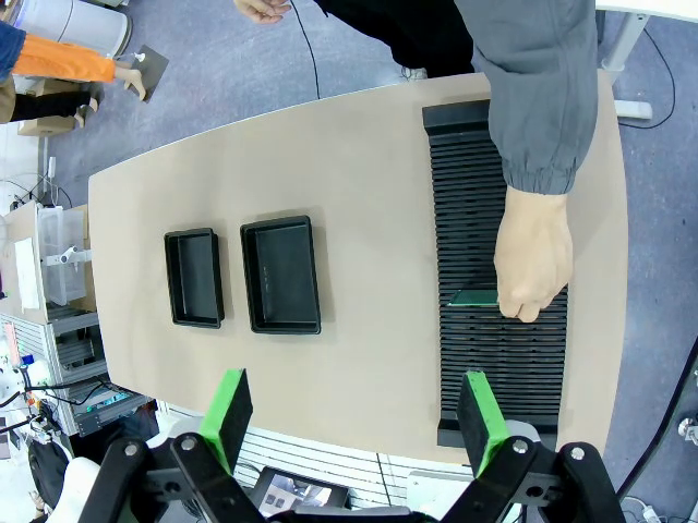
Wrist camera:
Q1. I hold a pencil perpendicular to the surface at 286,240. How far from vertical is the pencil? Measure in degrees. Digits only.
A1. 1

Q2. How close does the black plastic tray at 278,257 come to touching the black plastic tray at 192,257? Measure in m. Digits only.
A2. 0.066

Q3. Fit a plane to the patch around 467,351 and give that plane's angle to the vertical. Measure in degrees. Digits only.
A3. 89

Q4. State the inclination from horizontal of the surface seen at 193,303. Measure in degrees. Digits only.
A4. 1

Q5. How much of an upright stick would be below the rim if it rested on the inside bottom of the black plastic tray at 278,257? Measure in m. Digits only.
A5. 0.029

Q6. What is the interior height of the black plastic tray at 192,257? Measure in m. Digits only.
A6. 0.029

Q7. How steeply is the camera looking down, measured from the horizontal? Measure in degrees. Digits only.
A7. 65

